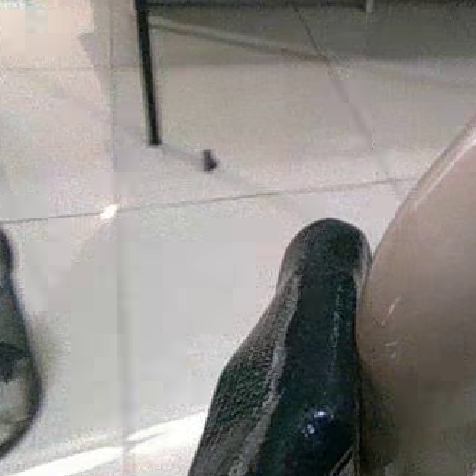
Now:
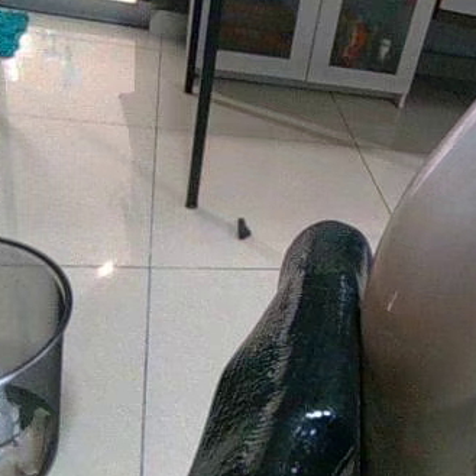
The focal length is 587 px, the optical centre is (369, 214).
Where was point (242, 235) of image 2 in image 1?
[209, 167]
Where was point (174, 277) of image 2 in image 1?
[143, 216]
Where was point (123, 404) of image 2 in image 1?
[103, 344]
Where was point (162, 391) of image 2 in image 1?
[140, 328]
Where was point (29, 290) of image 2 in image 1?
out of view
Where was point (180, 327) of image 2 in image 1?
[153, 265]
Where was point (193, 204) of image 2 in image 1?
[156, 141]
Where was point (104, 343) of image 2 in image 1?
[80, 289]
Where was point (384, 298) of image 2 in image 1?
on the gripper
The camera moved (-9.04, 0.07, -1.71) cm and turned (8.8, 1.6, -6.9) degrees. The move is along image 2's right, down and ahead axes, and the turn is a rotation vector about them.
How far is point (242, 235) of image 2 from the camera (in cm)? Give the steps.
In image 1: (209, 167)
Lens distortion: small
Without the rotation = (209, 167) rotated by (-8.8, -1.6, 6.9) degrees = (193, 237)
Shift in x = 193 - 242 = -49 px
Pixels from centre = 193 - 369 = -176 px
Depth = (focal length × move right - pixels from centre × move ahead) / shift = (587 × (-9.04) - (-176) × (-1.71)) / (-49) = (-5306.48 - 300.96) / (-49) = -5607.44 / (-49) = 114.4 cm
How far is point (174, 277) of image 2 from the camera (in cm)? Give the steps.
In image 1: (143, 216)
Lens distortion: small
Without the rotation = (143, 216) rotated by (-8.8, -1.6, 6.9) degrees = (118, 278)
Shift in x = 118 - 174 = -56 px
Pixels from centre = 118 - 369 = -251 px
Depth = (focal length × move right - pixels from centre × move ahead) / shift = (587 × (-9.04) - (-251) × (-1.71)) / (-56) = (-5306.48 - 429.21) / (-56) = -5735.69 / (-56) = 102.4 cm
